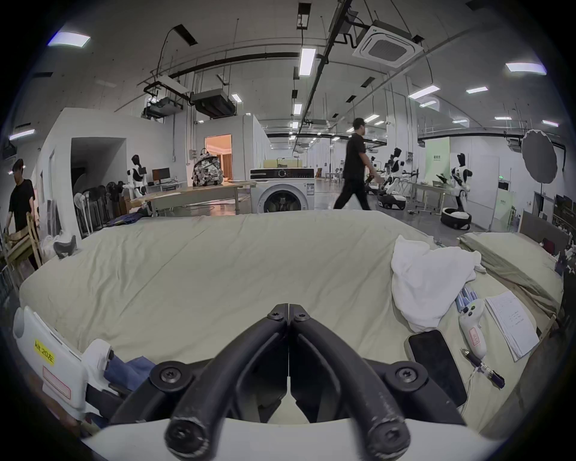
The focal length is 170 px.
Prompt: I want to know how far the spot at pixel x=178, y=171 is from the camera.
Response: It's roughly 5185 mm from the lens.

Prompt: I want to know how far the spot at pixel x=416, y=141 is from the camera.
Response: It's roughly 4752 mm from the lens.

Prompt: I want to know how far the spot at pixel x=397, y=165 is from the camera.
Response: It's roughly 3391 mm from the lens.

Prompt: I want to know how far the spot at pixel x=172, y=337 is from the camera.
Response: It's roughly 224 mm from the lens.

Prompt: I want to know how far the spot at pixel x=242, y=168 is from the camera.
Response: It's roughly 6045 mm from the lens.

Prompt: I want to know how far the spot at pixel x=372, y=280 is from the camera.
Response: It's roughly 373 mm from the lens.

